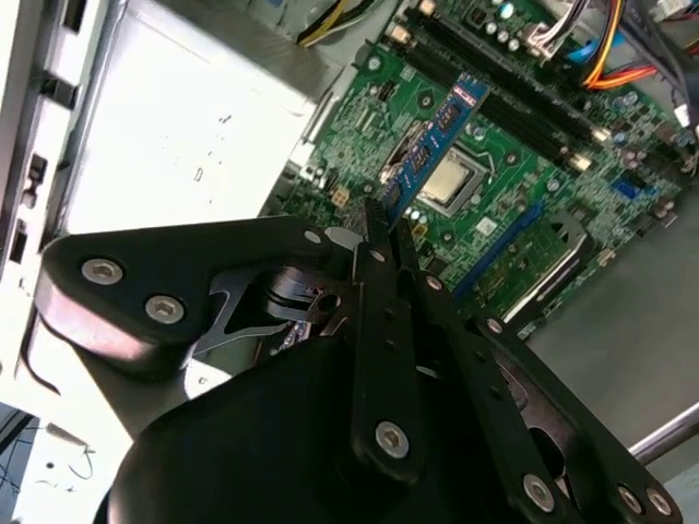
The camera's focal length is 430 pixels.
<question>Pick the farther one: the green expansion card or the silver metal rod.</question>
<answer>the green expansion card</answer>
